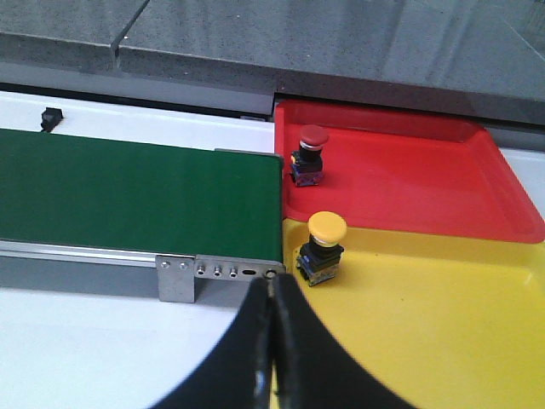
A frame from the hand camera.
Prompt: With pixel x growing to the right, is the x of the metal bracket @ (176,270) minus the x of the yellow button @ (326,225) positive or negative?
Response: negative

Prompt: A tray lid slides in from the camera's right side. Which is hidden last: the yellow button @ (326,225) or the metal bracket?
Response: the metal bracket

